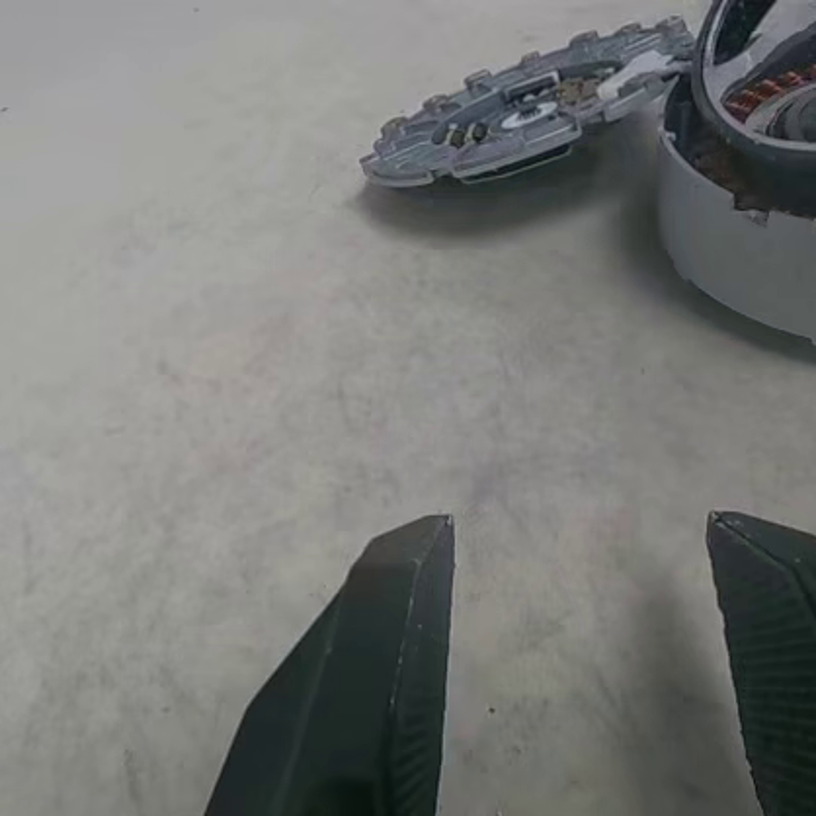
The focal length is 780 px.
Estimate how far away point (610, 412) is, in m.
0.126
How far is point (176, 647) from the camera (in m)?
0.108
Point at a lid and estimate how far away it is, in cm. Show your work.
Location: (623, 77)
Edge pixels: (366, 170), (692, 50)
Apparent span = sqrt((692 - 366)^2 + (170 - 50)^2) = 347 px
Actual span ≈ 7.0 cm
Depth = focal length * actual span / apparent span = 780 * 7.0 / 347 = 15.7 cm
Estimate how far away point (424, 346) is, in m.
0.144
